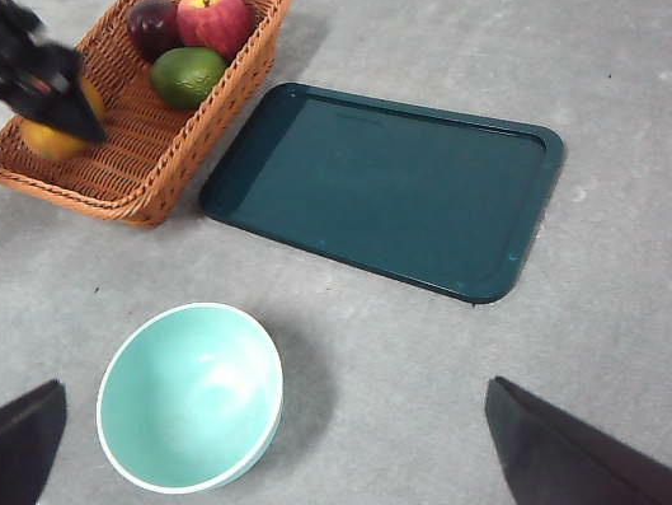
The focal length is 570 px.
wrist view, how much up or down to line the jaws with the green fruit at column 187, row 76? [centimeters]
3.8 cm up
Side of the bowl at column 191, row 396 with respect to the end effector: left or right?
left
After going 60 cm forward, am I still short of the dark teal tray at column 386, row 187? Answer yes or no.
no
